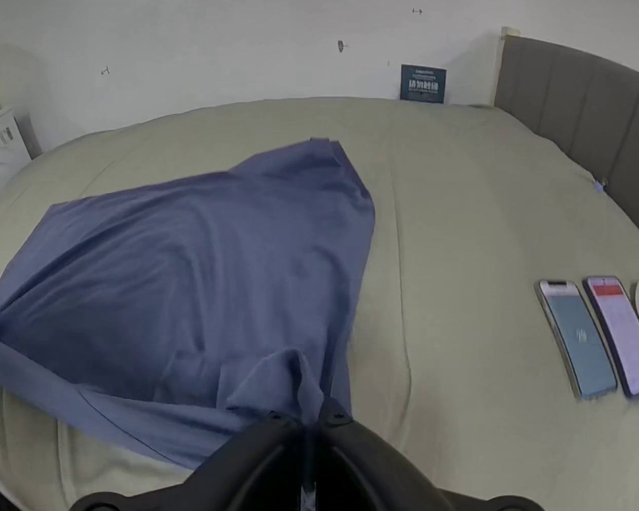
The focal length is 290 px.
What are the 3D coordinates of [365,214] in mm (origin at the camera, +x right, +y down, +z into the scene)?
(55, -50, 348)

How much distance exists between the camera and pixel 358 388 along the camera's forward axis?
0.680 feet

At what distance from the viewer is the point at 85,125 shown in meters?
0.997

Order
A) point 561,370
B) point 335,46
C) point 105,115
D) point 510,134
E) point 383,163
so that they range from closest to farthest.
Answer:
point 561,370
point 383,163
point 510,134
point 335,46
point 105,115

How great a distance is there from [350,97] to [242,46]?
44.4 centimetres

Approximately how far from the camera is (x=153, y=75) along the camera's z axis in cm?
89.7

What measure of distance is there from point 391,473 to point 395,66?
116.1 centimetres

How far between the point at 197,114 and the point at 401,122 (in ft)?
2.116

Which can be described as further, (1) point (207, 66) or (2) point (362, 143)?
(1) point (207, 66)

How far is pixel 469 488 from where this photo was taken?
14.2 centimetres

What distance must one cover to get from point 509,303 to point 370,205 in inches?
7.92

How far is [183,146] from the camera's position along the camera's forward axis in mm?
594

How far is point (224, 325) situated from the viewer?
24.3cm

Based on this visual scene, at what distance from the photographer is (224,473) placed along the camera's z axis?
0.056 m

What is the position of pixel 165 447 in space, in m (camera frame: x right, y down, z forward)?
(-0.095, 0.116, 0.134)

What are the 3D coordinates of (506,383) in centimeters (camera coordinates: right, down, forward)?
(16.3, 10.7, 19.9)

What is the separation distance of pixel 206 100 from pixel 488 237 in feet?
3.600

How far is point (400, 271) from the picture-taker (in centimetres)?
29.5

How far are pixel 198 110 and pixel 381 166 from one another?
0.780m

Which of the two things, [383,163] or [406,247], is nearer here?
[406,247]

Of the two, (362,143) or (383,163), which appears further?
(362,143)

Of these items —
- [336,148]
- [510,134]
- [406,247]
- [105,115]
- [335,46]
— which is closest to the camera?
[406,247]

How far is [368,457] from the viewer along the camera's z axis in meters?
0.064
